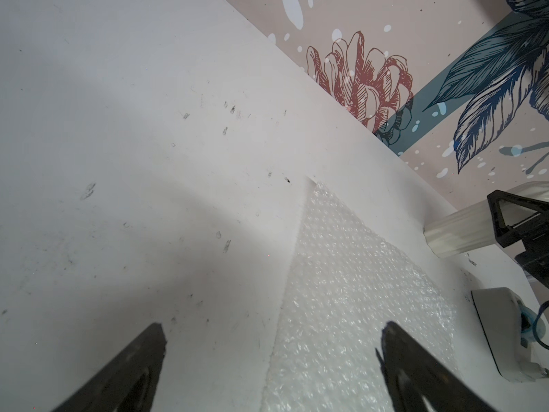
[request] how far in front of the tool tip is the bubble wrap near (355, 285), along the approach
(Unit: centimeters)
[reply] Something like 12.1 cm.
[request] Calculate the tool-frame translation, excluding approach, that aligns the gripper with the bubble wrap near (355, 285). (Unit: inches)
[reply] Go 3.6 in to the right and 3.9 in down.
